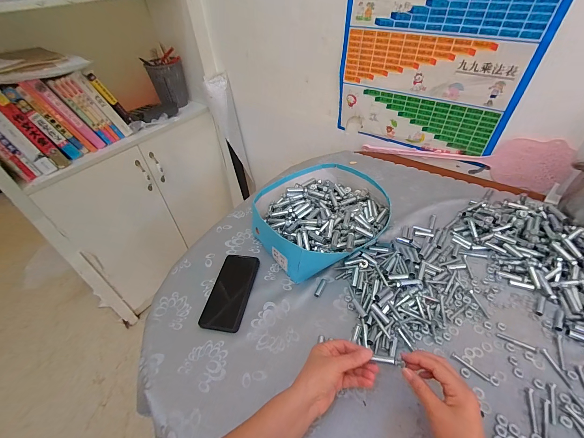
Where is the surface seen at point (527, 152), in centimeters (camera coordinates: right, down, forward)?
(58.0, -16.5, 67.4)

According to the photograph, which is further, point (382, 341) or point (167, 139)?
point (167, 139)

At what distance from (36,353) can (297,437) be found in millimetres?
1490

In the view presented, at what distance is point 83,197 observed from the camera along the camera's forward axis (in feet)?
3.140

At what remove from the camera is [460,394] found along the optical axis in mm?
320

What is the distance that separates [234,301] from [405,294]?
12.84 inches

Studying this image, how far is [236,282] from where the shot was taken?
57.3 centimetres

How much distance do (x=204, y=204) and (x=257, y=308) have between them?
3.164 feet

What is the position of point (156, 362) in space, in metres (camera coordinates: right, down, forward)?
(-0.231, 0.244, 0.466)

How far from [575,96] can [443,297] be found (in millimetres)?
525

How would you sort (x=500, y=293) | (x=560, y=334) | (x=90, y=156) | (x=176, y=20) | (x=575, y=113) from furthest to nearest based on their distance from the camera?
(x=176, y=20) > (x=90, y=156) > (x=575, y=113) > (x=500, y=293) > (x=560, y=334)

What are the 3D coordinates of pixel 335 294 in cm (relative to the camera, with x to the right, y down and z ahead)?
(8.5, 14.8, 53.8)

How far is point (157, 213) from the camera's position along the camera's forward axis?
48.25 inches

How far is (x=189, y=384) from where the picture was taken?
0.438 m

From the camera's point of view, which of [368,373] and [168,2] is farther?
[168,2]

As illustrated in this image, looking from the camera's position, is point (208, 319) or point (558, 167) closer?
point (208, 319)

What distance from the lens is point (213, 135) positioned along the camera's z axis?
50.16 inches

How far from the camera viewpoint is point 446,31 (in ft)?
2.119

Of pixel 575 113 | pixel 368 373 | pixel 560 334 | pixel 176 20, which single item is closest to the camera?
pixel 368 373

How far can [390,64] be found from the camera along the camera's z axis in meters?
0.752

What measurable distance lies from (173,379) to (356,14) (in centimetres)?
93.8

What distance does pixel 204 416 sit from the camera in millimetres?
403

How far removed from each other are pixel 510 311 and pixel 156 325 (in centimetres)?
65.3
